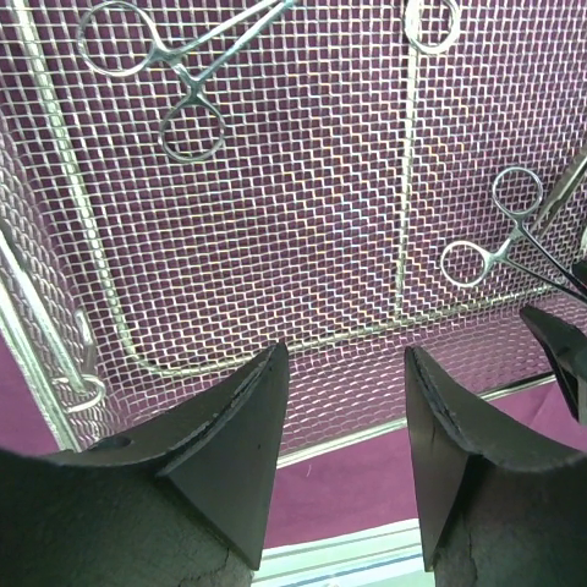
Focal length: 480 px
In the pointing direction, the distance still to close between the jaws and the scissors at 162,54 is 106 millimetres.
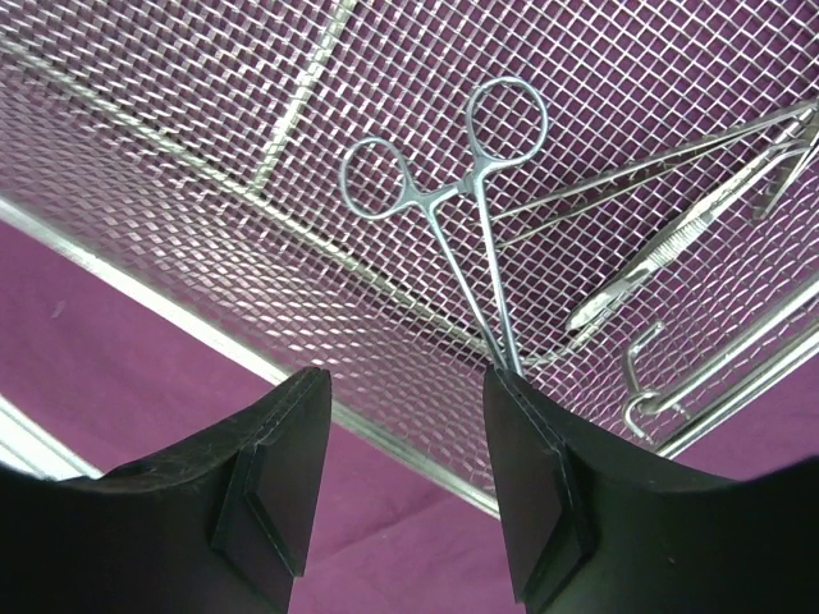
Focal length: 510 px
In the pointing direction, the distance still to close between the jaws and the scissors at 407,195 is 80 millimetres.
